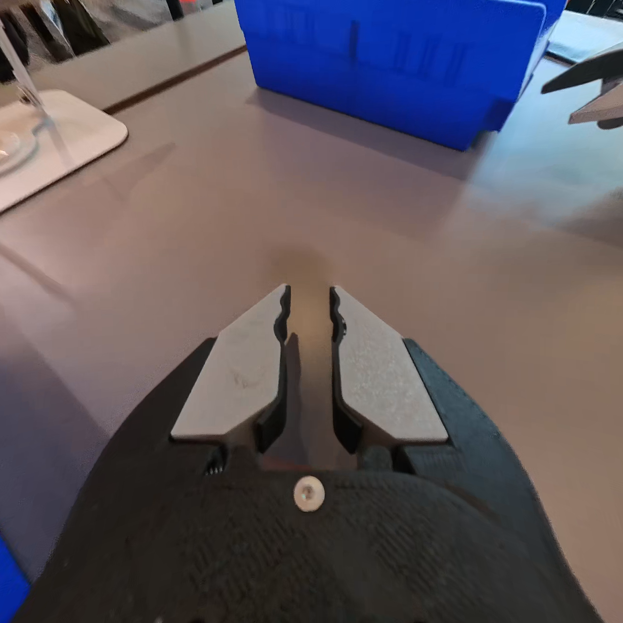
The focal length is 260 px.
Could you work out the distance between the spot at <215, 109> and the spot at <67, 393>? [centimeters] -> 32.4 cm.
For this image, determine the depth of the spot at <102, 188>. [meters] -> 0.246 m.
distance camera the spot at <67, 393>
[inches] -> 6.3 in.
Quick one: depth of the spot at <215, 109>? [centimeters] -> 30.6 cm.
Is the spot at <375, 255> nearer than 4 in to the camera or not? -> No.
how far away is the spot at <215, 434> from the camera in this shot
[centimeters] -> 6.4 cm.
